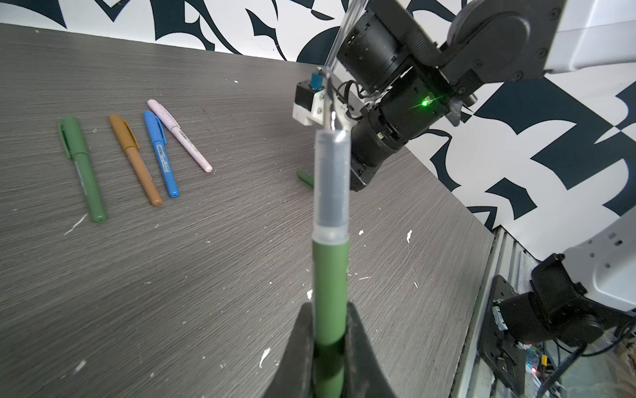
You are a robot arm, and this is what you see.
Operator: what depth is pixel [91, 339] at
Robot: 0.172 m.
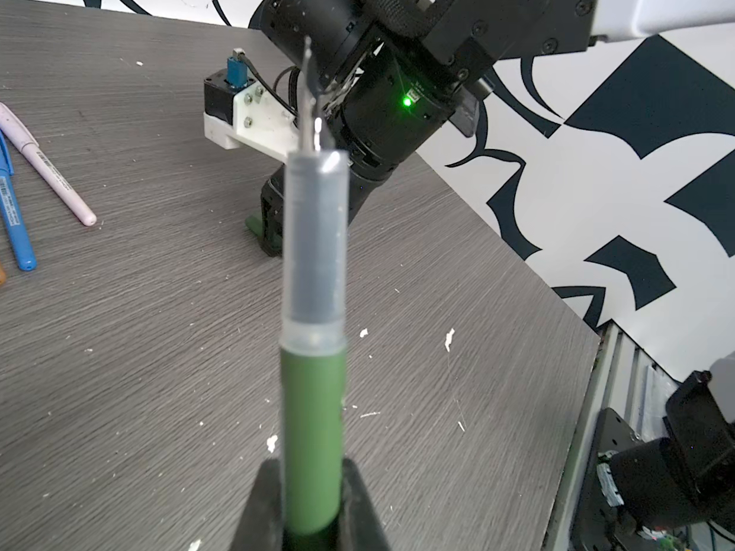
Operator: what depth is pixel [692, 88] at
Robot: 0.580 m.
